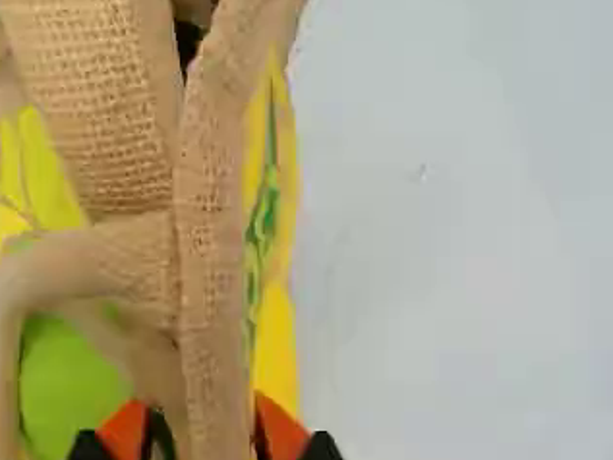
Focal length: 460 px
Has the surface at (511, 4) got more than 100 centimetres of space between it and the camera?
No.

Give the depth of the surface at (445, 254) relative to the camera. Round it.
It's about 45 centimetres away.

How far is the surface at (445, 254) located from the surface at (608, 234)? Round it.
Looks like 17 centimetres.

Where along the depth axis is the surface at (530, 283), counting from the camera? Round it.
48 centimetres from the camera.

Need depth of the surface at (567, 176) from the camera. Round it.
49 centimetres, roughly.

